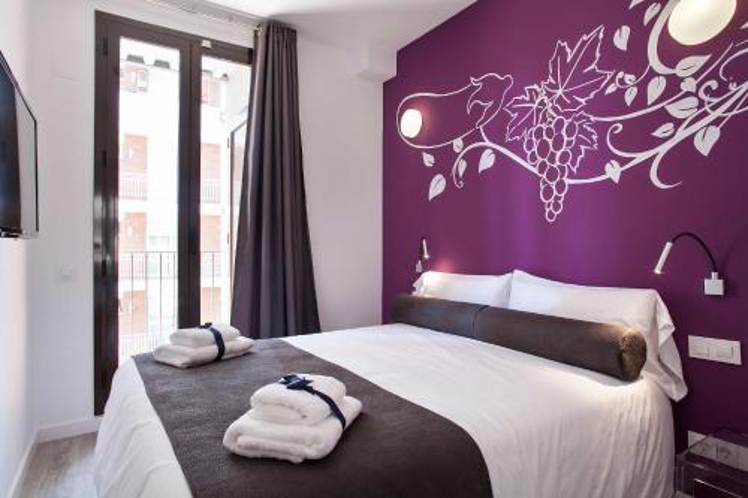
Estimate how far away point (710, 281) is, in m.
1.840
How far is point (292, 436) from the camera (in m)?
1.120
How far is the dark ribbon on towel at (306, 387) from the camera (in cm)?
127.4
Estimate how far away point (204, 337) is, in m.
2.016
